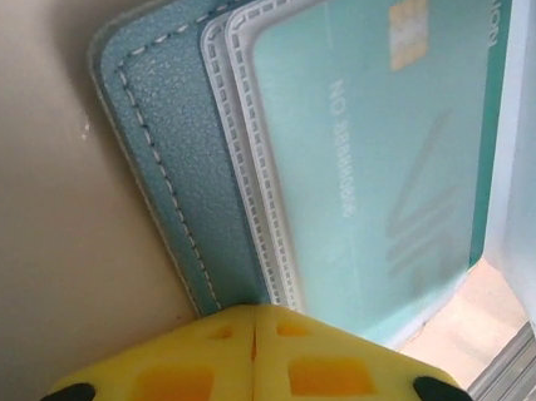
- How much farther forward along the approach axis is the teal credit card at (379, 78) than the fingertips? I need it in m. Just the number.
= 0.005
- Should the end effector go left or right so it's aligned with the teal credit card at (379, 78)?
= right
